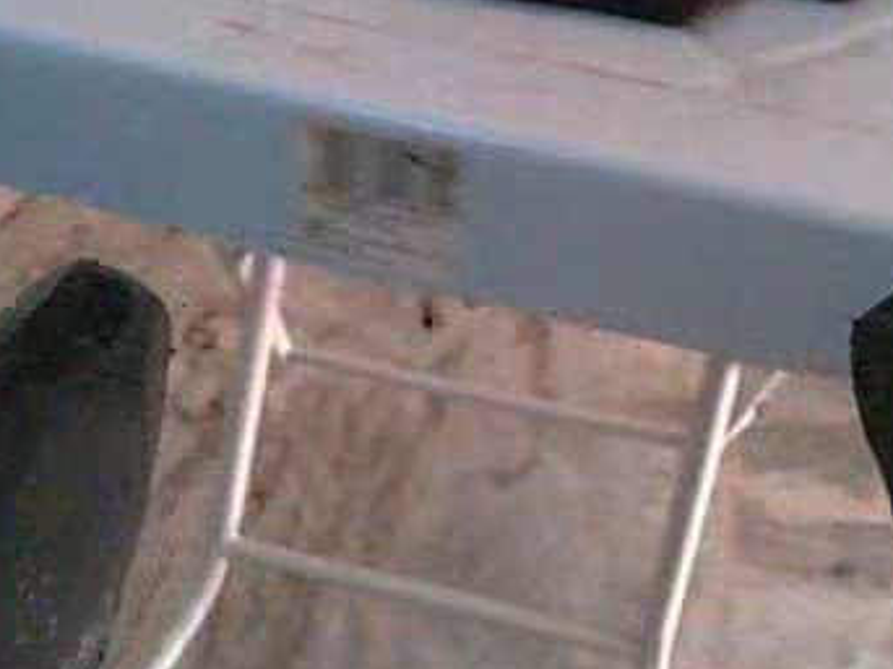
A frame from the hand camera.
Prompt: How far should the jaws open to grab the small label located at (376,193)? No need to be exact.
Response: 3 cm

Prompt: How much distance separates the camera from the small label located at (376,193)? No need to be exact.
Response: 20 cm

